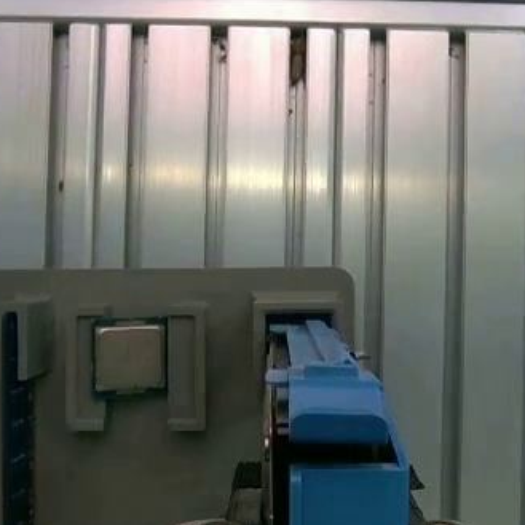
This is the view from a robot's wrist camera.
How far off is the square silver chip at pixel (131, 356) from the thin dark memory stick at pixel (16, 449)? In centimeters, please. No need to be exact.
around 7 cm
To grasp the square silver chip, what opening width is needed? In centimeters, please. No need to be exact.
around 3 cm
The thin dark memory stick — depth? In centimeters, please. No need to be exact.
around 29 cm
Do you think the disk or the square silver chip is closer to the camera?
the disk
